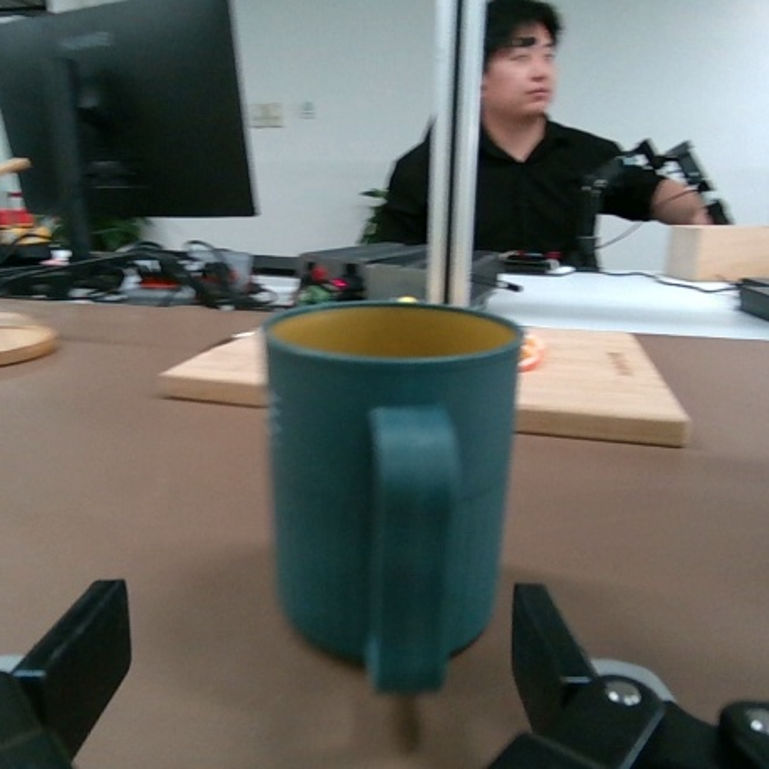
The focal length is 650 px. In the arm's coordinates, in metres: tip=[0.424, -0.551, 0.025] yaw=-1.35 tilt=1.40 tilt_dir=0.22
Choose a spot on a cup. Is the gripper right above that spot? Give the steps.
Cup: pixel (392, 392)
Going straight down, the gripper lands at: (321, 723)
Error right in the picture ~ 0.018 m
Error up in the picture ~ 0.015 m
Picture right, in the arm's axes = (cos(yaw), sin(yaw)) = (cos(-1.35), sin(-1.35)) = (0.219, -0.976)
Picture up, in the arm's axes = (-sin(yaw), cos(yaw)) = (0.976, 0.219)
Move = error right * picture right + error up * picture up = 0.018 * (0.219, -0.976) + 0.015 * (0.976, 0.219) = (0.019, -0.014) m
Target = tip + move = (0.424, -0.551) + (0.019, -0.014) = (0.443, -0.565) m
Length of the move = sqrt(0.019**2 + (-0.014)**2) = 0.024 m
Lined up (within 0.02 m)? 0.024 >= 0.02, so no
